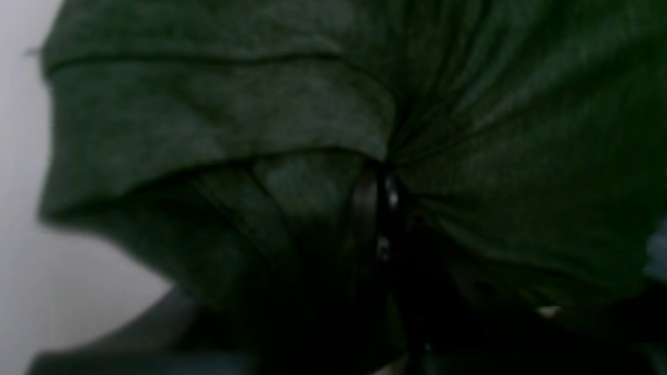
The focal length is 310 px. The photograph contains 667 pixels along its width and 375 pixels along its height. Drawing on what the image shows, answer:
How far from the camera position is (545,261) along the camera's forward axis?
0.133m

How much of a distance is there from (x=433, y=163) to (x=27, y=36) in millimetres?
145

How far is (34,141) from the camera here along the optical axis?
10.6 cm

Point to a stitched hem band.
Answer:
(206, 69)

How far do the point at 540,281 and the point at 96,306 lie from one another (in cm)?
18.3

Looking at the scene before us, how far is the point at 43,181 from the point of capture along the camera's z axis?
107 millimetres

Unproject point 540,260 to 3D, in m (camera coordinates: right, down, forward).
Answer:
(0.092, 0.033, 0.133)

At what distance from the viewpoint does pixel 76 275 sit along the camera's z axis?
0.115m

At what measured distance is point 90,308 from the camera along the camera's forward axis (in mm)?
118

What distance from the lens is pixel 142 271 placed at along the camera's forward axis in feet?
0.388

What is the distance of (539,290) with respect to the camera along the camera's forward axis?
133 millimetres

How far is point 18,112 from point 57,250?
0.049 metres

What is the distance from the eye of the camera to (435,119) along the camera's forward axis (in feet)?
0.382

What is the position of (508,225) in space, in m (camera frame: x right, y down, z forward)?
(0.076, 0.016, 0.129)
